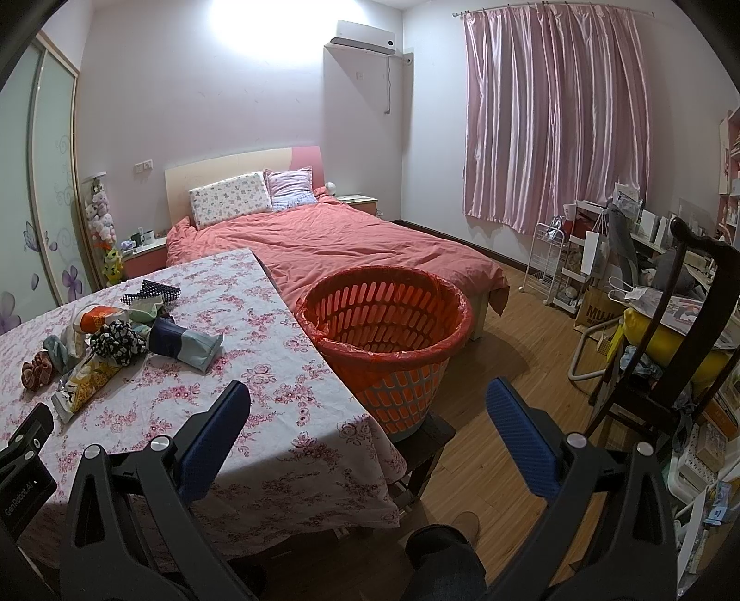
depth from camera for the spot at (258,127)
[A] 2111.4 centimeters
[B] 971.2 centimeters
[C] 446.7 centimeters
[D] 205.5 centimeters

[D] 205.5 centimeters

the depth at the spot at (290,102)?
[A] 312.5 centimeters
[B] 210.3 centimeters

[B] 210.3 centimeters

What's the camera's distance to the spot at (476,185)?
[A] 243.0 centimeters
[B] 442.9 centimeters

[A] 243.0 centimeters

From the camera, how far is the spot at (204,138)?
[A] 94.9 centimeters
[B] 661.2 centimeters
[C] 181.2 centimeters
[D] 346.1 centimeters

[C] 181.2 centimeters

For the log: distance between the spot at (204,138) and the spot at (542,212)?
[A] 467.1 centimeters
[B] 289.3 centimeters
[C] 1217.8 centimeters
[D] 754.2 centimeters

[B] 289.3 centimeters

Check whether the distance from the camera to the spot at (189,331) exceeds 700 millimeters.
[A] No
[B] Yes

[A] No

